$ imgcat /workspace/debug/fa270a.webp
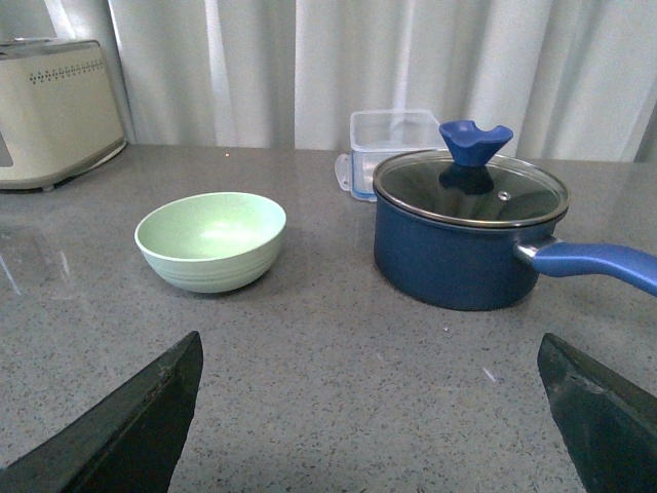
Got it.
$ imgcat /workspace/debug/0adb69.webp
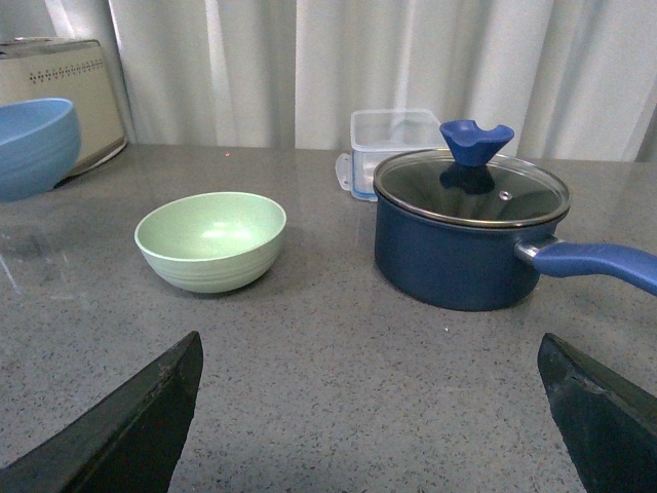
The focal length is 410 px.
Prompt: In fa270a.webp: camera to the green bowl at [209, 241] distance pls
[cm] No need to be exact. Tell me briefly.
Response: Looks like 42 cm.

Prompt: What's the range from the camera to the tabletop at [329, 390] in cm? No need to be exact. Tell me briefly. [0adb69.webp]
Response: Approximately 27 cm.

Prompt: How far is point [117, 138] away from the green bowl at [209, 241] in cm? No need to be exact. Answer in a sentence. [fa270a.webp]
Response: They're about 43 cm apart.

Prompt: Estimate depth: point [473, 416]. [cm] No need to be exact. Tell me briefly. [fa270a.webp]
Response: Approximately 25 cm.

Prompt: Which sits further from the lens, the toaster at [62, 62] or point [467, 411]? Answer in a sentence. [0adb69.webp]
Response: I think the toaster at [62, 62].

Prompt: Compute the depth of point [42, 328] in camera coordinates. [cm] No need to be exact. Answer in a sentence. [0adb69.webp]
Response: Its depth is about 33 cm.

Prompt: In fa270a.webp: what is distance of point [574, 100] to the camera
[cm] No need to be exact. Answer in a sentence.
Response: I'd say 65 cm.

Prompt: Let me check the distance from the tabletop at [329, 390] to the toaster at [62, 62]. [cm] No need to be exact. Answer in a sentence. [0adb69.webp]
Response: My estimate is 59 cm.

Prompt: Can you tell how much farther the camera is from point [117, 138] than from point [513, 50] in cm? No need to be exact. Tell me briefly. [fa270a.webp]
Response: Roughly 11 cm.

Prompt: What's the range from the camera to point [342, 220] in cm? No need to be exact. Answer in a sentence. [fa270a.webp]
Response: The camera is 49 cm from point [342, 220].

